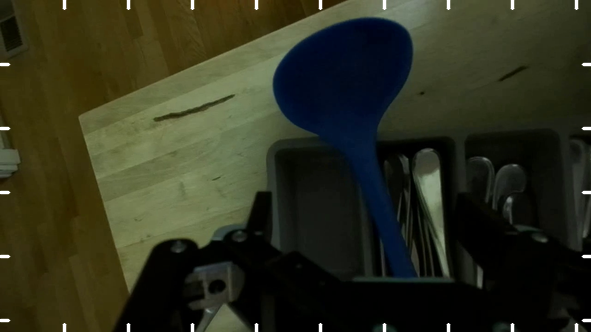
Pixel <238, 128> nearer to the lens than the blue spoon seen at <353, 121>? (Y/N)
N
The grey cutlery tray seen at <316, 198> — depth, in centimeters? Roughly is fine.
Estimated at 28 cm.
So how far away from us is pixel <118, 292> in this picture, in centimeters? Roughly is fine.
Estimated at 139 cm.
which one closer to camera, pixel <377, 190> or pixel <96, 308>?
Pixel <377, 190>.
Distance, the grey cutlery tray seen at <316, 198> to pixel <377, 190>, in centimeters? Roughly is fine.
The distance is about 7 cm.
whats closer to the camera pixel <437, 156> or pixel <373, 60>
Pixel <373, 60> is closest.
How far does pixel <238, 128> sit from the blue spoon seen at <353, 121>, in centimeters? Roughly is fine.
Around 12 cm, point to point.
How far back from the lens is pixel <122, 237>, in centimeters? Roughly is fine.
33 cm from the camera.
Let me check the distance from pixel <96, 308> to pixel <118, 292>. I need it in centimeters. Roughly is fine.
Roughly 13 cm.
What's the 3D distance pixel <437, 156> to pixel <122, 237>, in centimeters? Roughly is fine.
That's roughly 29 cm.
